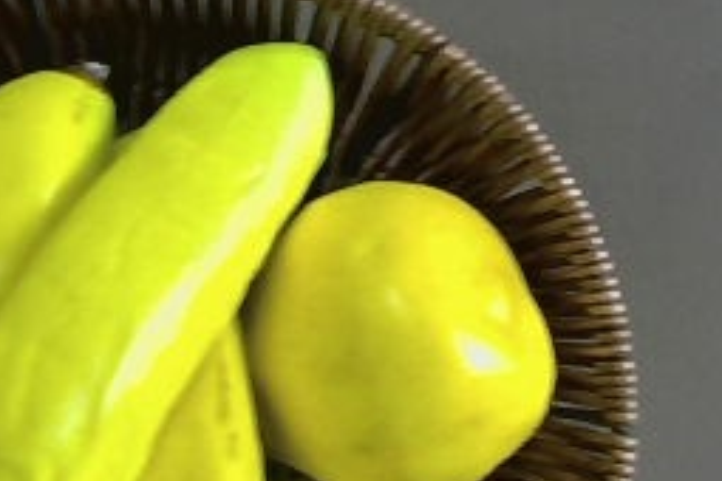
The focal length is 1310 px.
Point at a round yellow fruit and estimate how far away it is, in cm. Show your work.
Location: (403, 357)
Edge pixels: (254, 375), (541, 312)
Apparent size = sqrt((541 - 254)^2 + (375 - 312)^2) = 294 px
Actual size: about 7.0 cm
Distance from the camera = focal length * actual size / apparent size = 1310 * 7.0 / 294 = 31.2 cm
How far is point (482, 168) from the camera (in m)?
0.336
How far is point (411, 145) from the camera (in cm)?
34.6
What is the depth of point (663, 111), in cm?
36.7
